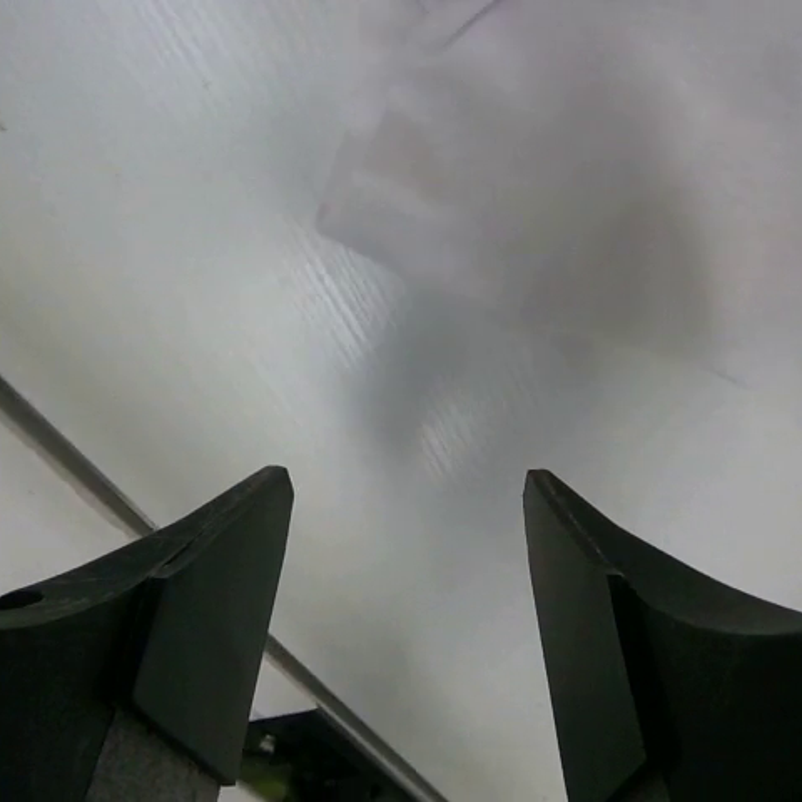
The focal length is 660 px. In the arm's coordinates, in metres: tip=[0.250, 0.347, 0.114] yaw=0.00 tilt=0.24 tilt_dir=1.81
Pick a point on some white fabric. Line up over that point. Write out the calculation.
White fabric: at (670, 176)
Spot straight below the gripper: (432, 280)
Error right in the image ≈ 0.072 m
Error up in the image ≈ 0.041 m
Image right, in the arm's axes = (cos(yaw), sin(yaw)) = (cos(0.00), sin(0.00)) = (1.000, 0.000)
Image up, in the arm's axes = (-sin(yaw), cos(yaw)) = (0.000, 1.000)
Move = error right × image right + error up × image up = 0.072 × (1.000, 0.000) + 0.041 × (0.000, 1.000) = (0.072, 0.041) m
Goal = tip + move = (0.250, 0.347) + (0.072, 0.041) = (0.322, 0.388) m
Length of the move = √(0.072² + 0.041²) = 0.083 m
Already lined up (within 0.02 m)? 0.083 ≥ 0.02, so no
